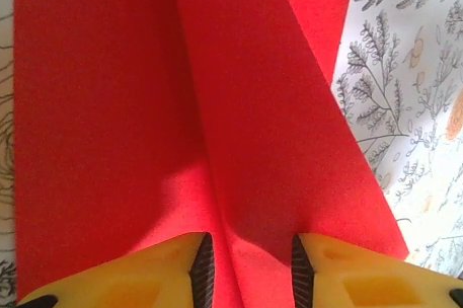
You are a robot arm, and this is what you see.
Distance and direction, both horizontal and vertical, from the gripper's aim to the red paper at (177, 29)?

16 mm left, 49 mm up

